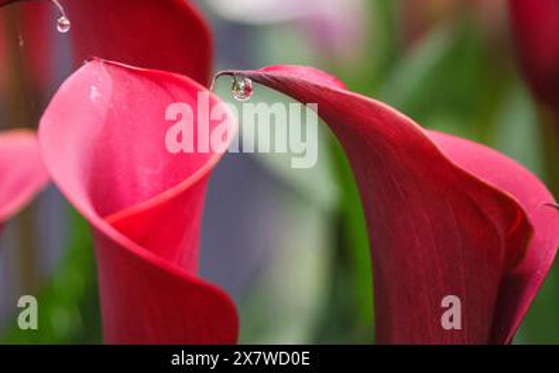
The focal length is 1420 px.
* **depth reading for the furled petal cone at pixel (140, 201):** 38 cm
